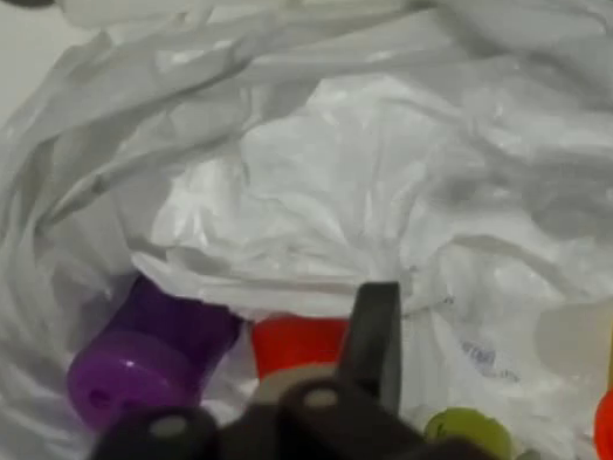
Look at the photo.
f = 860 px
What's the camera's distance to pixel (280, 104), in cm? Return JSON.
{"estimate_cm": 28.2}
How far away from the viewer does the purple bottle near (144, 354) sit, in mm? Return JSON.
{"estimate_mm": 310}
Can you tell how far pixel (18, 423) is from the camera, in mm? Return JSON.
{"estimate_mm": 320}
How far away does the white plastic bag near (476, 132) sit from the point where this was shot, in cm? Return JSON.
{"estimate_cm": 27.6}
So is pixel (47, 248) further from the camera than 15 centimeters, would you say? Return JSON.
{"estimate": true}
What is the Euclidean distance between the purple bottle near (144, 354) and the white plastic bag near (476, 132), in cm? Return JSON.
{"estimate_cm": 13.6}
